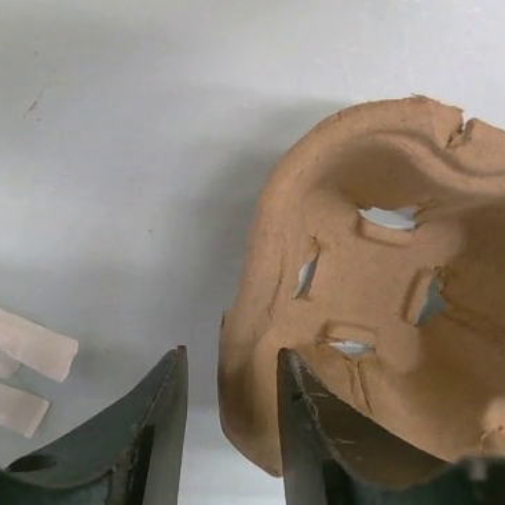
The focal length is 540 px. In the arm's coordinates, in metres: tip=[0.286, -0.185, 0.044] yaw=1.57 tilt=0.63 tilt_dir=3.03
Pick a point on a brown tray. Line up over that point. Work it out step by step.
Brown tray: pixel (439, 311)
Going straight down, the gripper lands at: (230, 363)
Error right in the picture ≈ 0.069 m
Error up in the picture ≈ 0.007 m
Picture right, in the arm's axes = (cos(yaw), sin(yaw)) = (cos(1.57), sin(1.57)) = (0.001, 1.000)
Picture up, in the arm's axes = (-sin(yaw), cos(yaw)) = (-1.000, 0.001)
Move = error right × picture right + error up × picture up = 0.069 × (0.001, 1.000) + 0.007 × (-1.000, 0.001) = (-0.007, 0.069) m
Goal = tip + move = (0.286, -0.185) + (-0.007, 0.069) = (0.279, -0.116) m
Length of the move = √((-0.007)² + 0.069²) = 0.069 m
Lined up before moving (within 0.02 m)? 0.069 ≥ 0.02, so no
